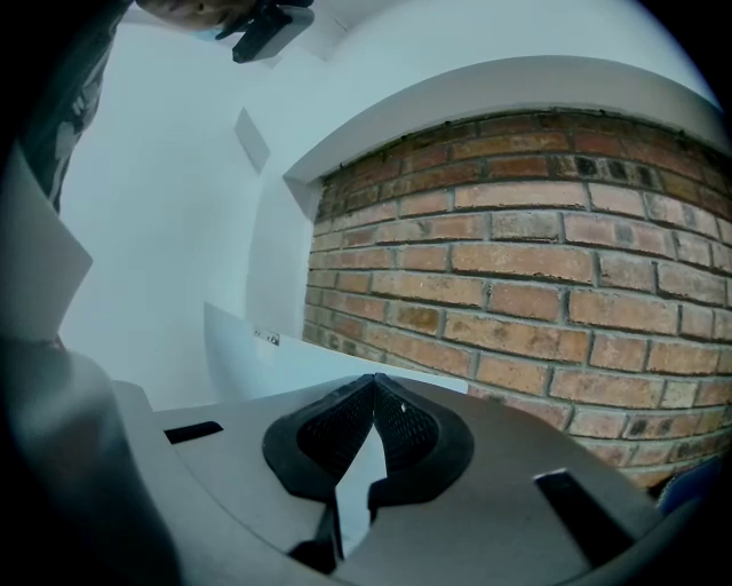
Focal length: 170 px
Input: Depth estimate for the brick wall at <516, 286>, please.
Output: Maybe 217 mm.
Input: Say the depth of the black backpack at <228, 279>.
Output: The camera can't see the black backpack from here.
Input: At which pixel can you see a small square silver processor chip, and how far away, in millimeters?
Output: No small square silver processor chip in view, so I can't say.
